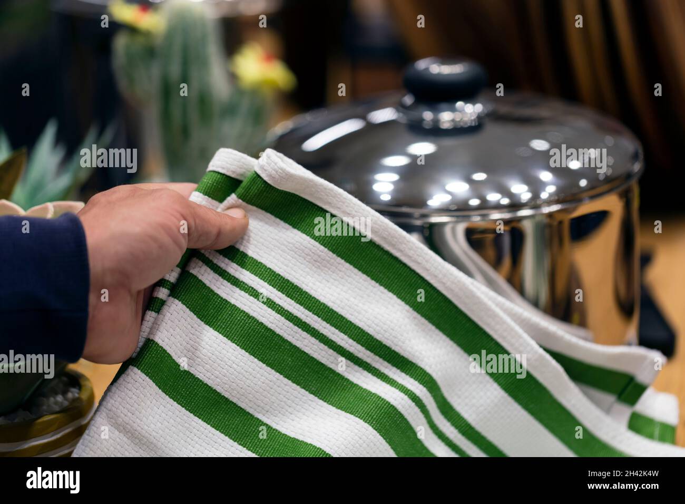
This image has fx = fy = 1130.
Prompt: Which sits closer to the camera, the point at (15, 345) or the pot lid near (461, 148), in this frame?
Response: The point at (15, 345)

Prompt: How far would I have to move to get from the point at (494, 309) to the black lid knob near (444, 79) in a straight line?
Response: 226 millimeters

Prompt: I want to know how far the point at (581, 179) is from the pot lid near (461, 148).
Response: 84 millimeters

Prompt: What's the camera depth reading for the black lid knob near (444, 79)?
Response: 830 millimeters

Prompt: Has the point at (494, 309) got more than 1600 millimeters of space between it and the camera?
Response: No

